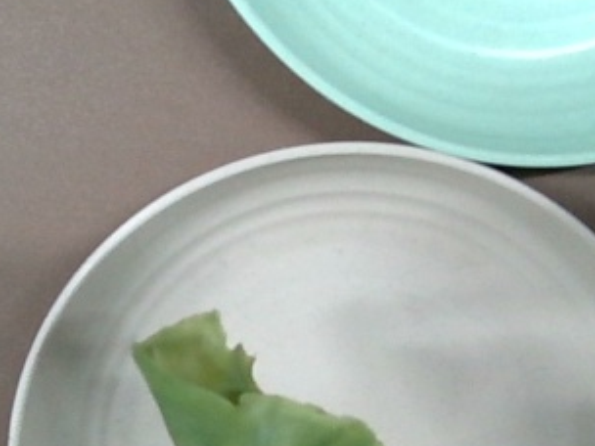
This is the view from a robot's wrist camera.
Need depth of the beige-pink plate at (x=496, y=321) from the camera. Give it in inches. Leave out the unit. 9
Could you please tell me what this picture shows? A pale plate with a piece of green, leafy-looking food on it sits beside a mint-green dish on a brownish surface.
Depth to the spot at pixel (x=55, y=28), please. Give it in inches. Leave out the unit. 9
Under 20 inches from the camera, the spot at pixel (x=449, y=431)? (Y/N) Y
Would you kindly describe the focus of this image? Slightly soft and a little grainy.
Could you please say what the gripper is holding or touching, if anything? No gripper is visible in the photo, so nothing can be seen being held or touched by it.
